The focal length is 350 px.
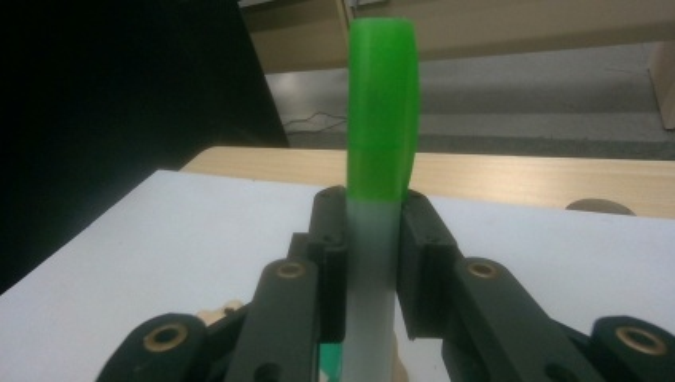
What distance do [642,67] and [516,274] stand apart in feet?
6.999

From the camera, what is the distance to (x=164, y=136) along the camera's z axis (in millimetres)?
1065

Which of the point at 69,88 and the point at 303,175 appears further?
the point at 69,88

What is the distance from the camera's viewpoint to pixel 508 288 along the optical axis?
0.064 metres

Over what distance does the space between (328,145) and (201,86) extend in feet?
2.586

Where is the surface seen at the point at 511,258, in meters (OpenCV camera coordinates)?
(0.127, 0.049, 0.251)

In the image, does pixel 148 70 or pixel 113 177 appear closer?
pixel 113 177

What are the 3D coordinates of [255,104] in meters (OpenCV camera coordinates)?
(-0.316, -0.337, 1.344)

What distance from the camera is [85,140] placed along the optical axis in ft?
2.943

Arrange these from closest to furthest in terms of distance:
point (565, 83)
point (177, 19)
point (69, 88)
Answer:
1. point (69, 88)
2. point (177, 19)
3. point (565, 83)

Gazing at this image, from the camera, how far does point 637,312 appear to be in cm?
20.2

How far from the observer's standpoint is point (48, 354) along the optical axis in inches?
11.52

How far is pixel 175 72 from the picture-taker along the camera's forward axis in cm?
111.5

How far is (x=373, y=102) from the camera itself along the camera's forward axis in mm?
72

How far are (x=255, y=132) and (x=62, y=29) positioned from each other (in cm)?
63.2

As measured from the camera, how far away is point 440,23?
4.488ft

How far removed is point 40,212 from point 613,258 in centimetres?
106.4

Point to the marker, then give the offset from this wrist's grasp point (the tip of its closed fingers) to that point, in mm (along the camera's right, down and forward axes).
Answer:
(382, 120), offset (1, -22, -39)
